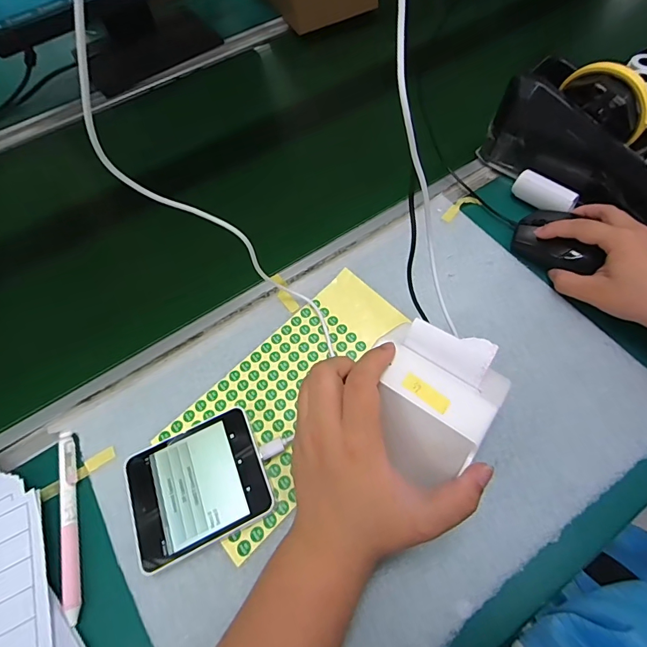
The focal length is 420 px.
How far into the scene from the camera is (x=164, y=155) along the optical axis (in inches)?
31.95

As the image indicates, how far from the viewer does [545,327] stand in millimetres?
362

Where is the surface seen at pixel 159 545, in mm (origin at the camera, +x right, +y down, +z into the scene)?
(-113, 152, 318)

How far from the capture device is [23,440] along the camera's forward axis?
38.8 cm

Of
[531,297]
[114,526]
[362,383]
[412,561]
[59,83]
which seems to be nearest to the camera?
[362,383]

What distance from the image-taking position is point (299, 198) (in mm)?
924

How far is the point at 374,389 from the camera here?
10.05 inches

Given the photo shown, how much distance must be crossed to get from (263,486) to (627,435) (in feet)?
0.915

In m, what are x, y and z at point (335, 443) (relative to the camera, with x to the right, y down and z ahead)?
(0.008, 0.070, 0.256)

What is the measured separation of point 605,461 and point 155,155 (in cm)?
84.1

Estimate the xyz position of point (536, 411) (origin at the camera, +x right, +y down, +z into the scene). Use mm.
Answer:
(172, 69, 334)

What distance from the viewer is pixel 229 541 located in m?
0.327

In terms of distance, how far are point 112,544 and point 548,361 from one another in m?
0.369

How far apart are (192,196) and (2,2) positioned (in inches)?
15.67

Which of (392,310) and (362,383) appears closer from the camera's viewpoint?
(362,383)

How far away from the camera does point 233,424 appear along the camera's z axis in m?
0.349

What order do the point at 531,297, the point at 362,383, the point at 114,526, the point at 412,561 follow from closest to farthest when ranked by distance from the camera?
the point at 362,383 → the point at 412,561 → the point at 114,526 → the point at 531,297

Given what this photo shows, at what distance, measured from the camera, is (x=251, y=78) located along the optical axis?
782 mm

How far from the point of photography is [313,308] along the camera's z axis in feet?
1.303

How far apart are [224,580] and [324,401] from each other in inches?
6.18

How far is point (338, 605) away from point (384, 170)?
0.775m

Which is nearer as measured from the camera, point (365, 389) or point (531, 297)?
point (365, 389)

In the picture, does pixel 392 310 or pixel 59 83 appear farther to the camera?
pixel 59 83
